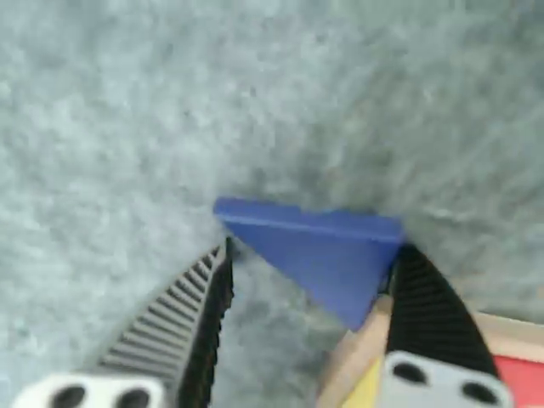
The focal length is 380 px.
1. How far does the blue triangle near (339, 263) sit from the surface at (344, 390) (cm)?
Around 6.1 cm.
2. How far does the surface at (33, 103) sit from the surface at (161, 325) (cm)?
Around 6.0 cm.
3. How far does the surface at (362, 150) sit from the surface at (143, 34) (cm)?
Around 5.6 cm.
4. How far does the surface at (280, 125) sit from the surface at (382, 189) (cm)?
Around 3.2 cm.
